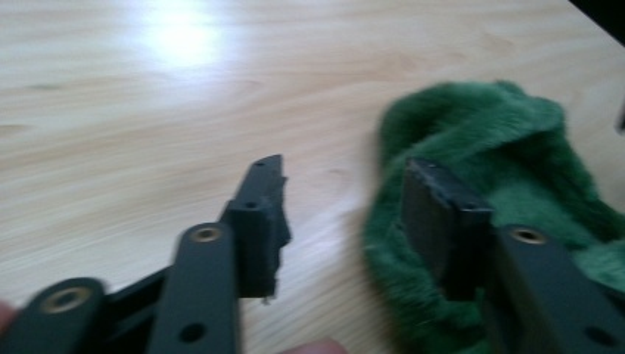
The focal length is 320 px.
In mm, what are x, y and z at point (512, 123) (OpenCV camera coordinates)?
(70, -19, 112)

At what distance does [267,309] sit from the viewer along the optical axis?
0.11 metres

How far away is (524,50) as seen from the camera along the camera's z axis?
0.882ft

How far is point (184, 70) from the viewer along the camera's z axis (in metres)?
0.16

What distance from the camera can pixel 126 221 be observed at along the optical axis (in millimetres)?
113

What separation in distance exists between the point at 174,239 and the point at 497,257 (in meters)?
0.10

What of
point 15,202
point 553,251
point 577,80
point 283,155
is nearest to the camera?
point 553,251

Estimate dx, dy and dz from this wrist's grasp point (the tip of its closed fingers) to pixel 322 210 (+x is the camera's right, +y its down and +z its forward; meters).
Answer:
(-0.006, 0.007, 0.023)

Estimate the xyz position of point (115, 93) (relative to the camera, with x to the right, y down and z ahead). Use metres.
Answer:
(-0.086, -0.037, 0.139)

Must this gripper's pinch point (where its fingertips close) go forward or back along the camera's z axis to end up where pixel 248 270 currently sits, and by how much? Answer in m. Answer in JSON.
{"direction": "back", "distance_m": 0.038}

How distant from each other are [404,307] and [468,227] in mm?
42

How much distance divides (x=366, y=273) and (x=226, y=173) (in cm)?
7.0

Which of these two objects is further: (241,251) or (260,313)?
(260,313)

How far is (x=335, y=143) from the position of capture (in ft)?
0.52

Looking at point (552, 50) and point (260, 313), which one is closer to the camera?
point (260, 313)

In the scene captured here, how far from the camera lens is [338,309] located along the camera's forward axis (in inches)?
4.63

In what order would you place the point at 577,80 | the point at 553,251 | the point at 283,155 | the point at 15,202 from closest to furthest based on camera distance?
1. the point at 553,251
2. the point at 15,202
3. the point at 283,155
4. the point at 577,80

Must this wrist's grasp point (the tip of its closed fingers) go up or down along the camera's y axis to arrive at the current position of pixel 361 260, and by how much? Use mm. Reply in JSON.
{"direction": "down", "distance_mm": 26}

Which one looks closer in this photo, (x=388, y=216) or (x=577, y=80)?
(x=388, y=216)

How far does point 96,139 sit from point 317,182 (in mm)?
91

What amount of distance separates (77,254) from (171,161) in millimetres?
45

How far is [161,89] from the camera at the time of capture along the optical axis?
0.15 meters

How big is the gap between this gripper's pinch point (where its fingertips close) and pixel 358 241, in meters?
0.03

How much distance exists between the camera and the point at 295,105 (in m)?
0.16

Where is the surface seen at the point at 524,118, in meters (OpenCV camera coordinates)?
(0.075, -0.021, 0.113)

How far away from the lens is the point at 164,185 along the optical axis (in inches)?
4.88

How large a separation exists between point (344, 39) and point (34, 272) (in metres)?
0.19
